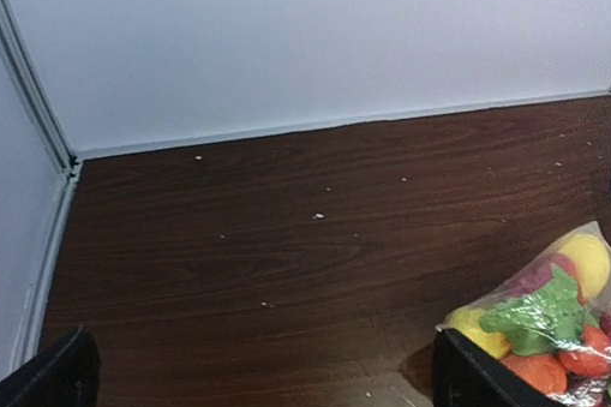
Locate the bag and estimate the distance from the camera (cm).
(551,329), 24 centimeters

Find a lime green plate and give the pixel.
I can't answer that: there isn't a lime green plate in the photo.

